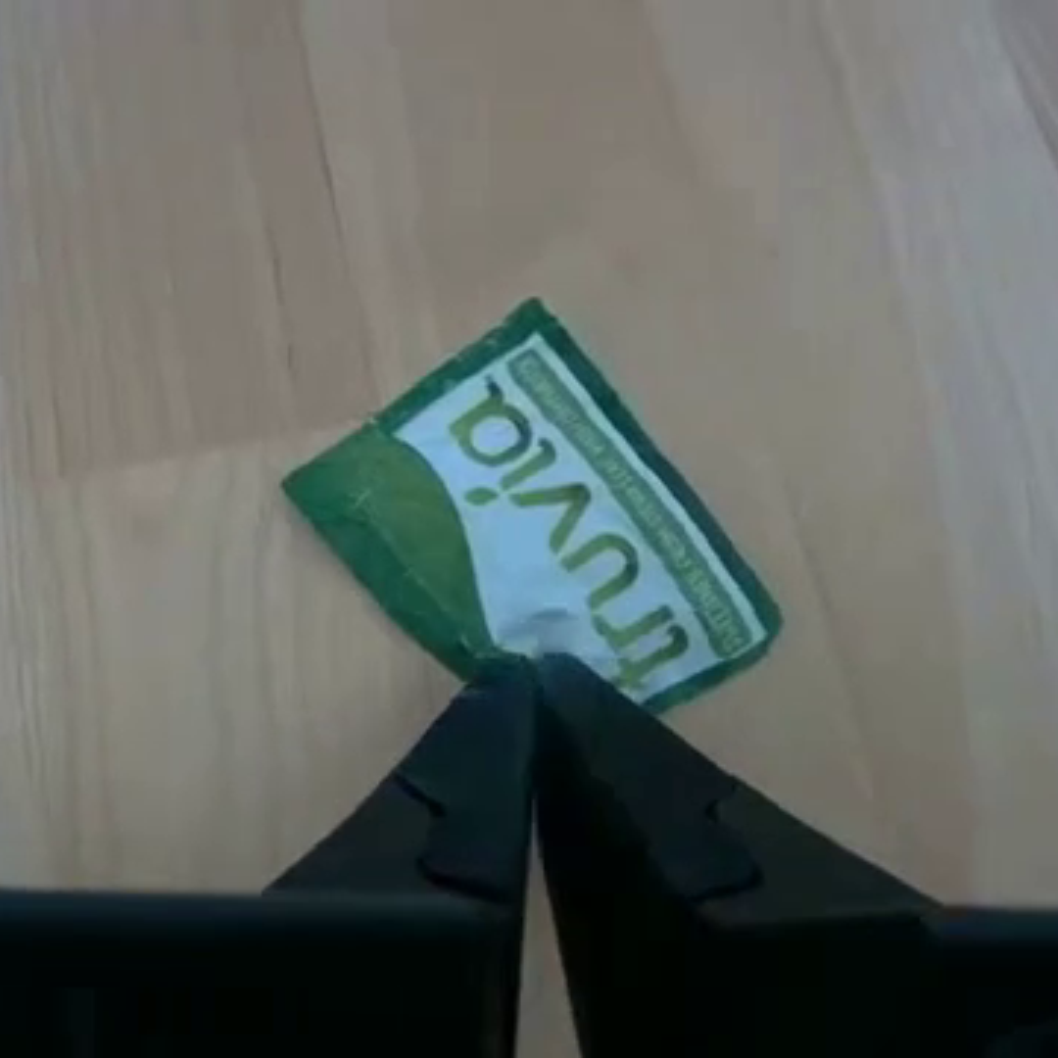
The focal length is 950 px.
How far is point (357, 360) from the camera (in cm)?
10.7
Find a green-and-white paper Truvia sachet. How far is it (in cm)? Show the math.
Pixel: (551, 586)
Opposite edges: (410, 392), (661, 710)
Span in pixels = sqrt((661 - 410)**2 + (710 - 392)**2) = 405 px
Actual span ~ 4.3 cm
Distance from the camera = focal length * actual span / span in pixels = 950 * 4.3 / 405 = 10.1 cm
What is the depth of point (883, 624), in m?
0.10
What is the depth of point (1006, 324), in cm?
10.3
